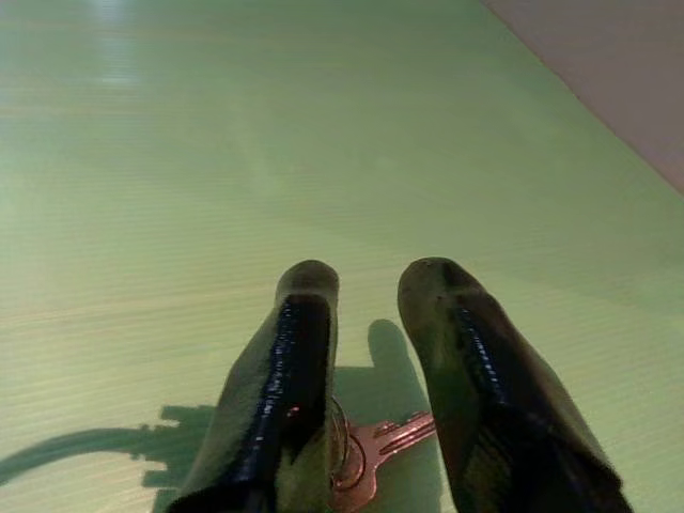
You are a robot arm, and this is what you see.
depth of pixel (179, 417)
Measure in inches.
5 in
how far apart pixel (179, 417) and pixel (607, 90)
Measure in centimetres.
36 cm
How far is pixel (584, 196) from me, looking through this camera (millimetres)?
233 mm
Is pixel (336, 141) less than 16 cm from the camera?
no
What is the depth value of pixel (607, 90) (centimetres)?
32 cm
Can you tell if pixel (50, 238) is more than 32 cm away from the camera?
no
